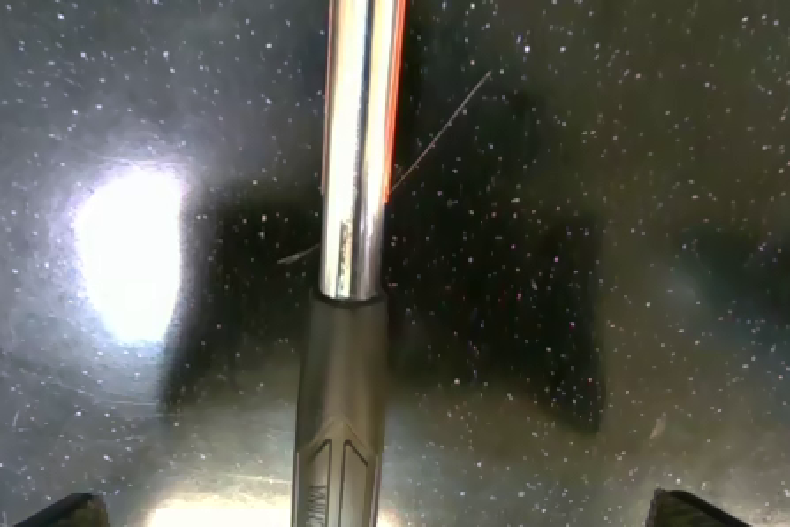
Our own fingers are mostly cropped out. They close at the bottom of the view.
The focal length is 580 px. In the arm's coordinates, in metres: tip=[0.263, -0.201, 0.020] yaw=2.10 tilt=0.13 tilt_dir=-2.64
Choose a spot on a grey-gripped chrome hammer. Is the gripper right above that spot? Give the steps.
Grey-gripped chrome hammer: pixel (341, 444)
Spot straight below the gripper: (380, 484)
Error right in the image ~ -0.007 m
Error up in the image ~ 0.010 m
Image right, in the arm's axes = (cos(yaw), sin(yaw)) = (cos(2.10), sin(2.10)) = (-0.505, 0.863)
Image up, in the arm's axes = (-sin(yaw), cos(yaw)) = (-0.863, -0.505)
Move = error right * image right + error up * image up = -0.007 * (-0.505, 0.863) + 0.010 * (-0.863, -0.505) = (-0.005, -0.011) m
Target = tip + move = (0.263, -0.201) + (-0.005, -0.011) = (0.258, -0.212) m
Distance to move = sqrt((-0.005)**2 + (-0.011)**2) = 0.012 m
Lined up (within 0.02 m)? 0.012 < 0.02, so yes
